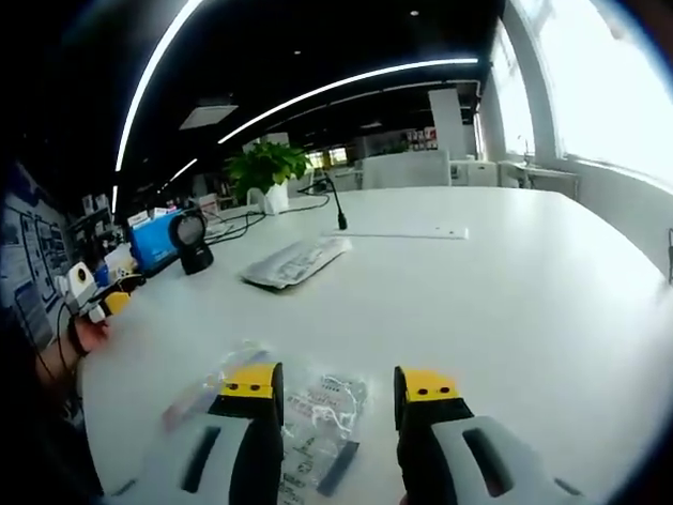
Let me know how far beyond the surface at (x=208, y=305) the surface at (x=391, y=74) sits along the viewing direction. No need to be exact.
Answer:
It's 298 cm deeper.
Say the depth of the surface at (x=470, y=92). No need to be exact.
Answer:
Roughly 362 cm.
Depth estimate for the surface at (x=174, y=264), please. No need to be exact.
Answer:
Estimated at 55 cm.
